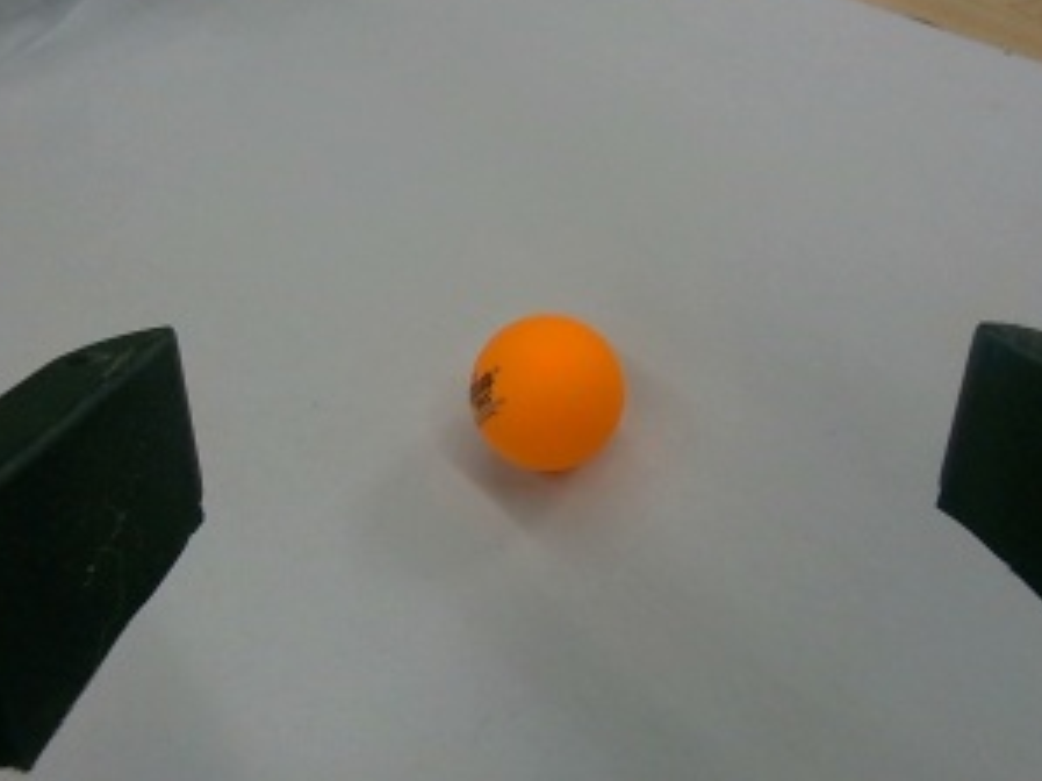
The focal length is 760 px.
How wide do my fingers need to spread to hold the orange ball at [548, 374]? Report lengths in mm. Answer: 37
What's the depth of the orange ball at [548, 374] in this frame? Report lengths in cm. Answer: 18.2
